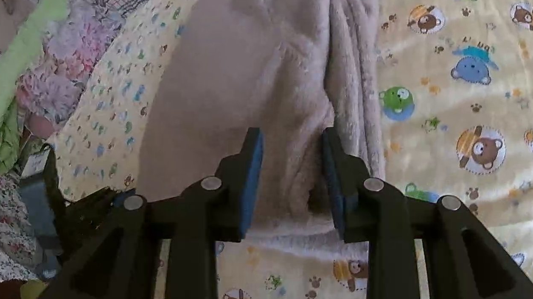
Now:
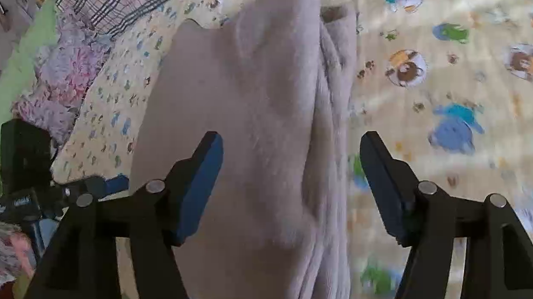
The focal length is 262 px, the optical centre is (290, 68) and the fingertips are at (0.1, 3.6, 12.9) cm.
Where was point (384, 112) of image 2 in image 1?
[408, 54]
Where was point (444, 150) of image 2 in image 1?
[465, 82]
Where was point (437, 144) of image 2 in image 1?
[459, 77]
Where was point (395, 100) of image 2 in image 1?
[417, 45]
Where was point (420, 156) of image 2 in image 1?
[445, 88]
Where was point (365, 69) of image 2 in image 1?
[388, 21]
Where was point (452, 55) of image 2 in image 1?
[465, 9]
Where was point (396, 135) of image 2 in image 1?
[421, 72]
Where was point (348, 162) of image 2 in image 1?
[379, 98]
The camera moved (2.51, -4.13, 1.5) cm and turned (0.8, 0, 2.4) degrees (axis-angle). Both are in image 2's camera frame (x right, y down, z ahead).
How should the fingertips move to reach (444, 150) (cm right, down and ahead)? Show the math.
Same point in image 1: (465, 82)
Lens distortion: too large to triangulate
Estimated depth ≈ 12.9 cm
Right of the camera ≈ 9.0 cm
Down from the camera ≈ 4.8 cm
Offset = (right, down, depth) - fingertips = (9.0, 4.8, 12.9) - (0.1, 3.6, 12.9) = (8.9, 1.2, 0.0) cm
Between the fingers? no
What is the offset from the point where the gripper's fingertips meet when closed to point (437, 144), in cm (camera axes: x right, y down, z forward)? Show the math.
Same point in image 1: (459, 77)
Lens distortion: too large to triangulate
Estimated depth ≈ 13.4 cm
Right of the camera ≈ 8.8 cm
Down from the camera ≈ 4.6 cm
Offset = (right, down, depth) - fingertips = (8.8, 4.6, 13.4) - (0.1, 3.6, 12.9) = (8.7, 1.0, 0.5) cm
Between the fingers? no
